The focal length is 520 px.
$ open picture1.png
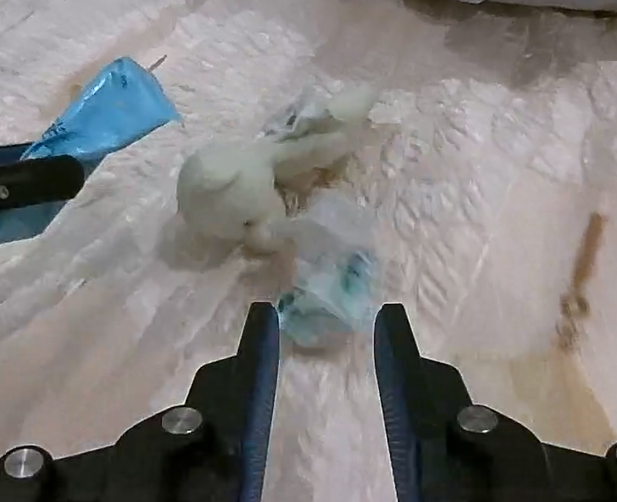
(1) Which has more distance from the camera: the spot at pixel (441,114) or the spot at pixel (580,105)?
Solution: the spot at pixel (441,114)
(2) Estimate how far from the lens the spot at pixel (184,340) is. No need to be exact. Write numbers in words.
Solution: two hundred twenty-nine millimetres
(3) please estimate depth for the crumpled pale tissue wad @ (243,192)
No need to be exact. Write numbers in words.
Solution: two hundred twenty-nine millimetres
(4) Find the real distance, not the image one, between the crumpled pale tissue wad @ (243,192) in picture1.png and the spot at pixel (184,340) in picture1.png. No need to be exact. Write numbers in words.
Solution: seventy-two millimetres
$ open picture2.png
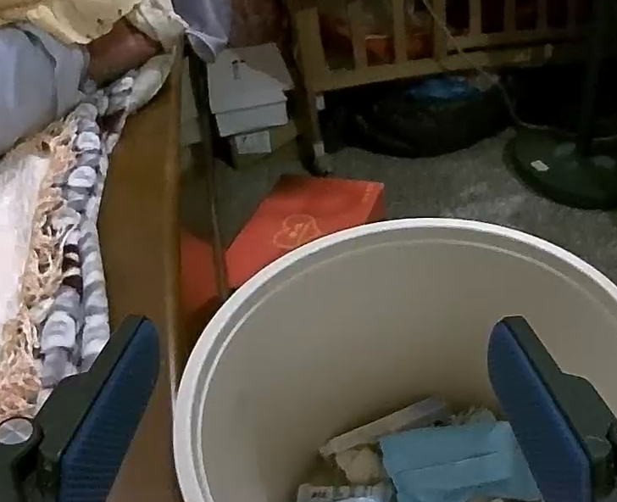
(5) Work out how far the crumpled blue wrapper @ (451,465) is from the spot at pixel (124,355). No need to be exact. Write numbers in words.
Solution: three hundred forty-one millimetres
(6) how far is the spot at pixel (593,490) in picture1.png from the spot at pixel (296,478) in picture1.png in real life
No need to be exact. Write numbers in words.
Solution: one hundred twenty-one millimetres
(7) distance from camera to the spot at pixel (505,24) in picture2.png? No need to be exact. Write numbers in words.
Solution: one thousand thirty-two millimetres
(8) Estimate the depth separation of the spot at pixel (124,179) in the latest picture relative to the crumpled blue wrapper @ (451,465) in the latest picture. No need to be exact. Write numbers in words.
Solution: seventy-six millimetres
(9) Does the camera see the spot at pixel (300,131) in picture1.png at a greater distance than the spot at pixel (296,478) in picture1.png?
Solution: yep
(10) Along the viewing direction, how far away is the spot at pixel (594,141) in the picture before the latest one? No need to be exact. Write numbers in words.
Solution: two hundred thirteen millimetres
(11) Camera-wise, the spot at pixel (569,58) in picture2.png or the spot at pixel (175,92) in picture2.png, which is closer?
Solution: the spot at pixel (175,92) in picture2.png
